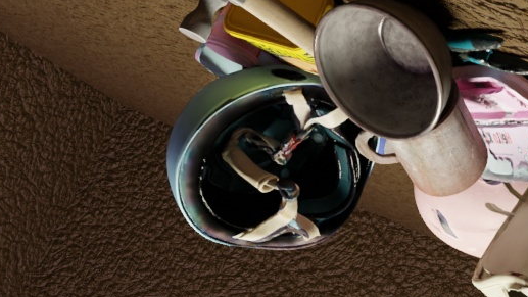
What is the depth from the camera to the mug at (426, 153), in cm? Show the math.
Opposite edges: (361, 153), (466, 108)
True span parallel to the image plane ≈ 11.8 cm
Span in the image = √((466 - 361)² + (153 - 108)²) = 114 px
Focal length ≈ 940 px
Distance = focal length · true span / span in the image = 940 · 11.8 / 114 = 97.3 cm
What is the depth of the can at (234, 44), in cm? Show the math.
Opposite edges: (217, 12), (251, 67)
True span parallel to the image plane ≈ 7.7 cm
Span in the image = √((251 - 217)² + (67 - 12)²) = 65 px
Distance = focal length · true span / span in the image = 940 · 7.7 / 65 = 111.4 cm
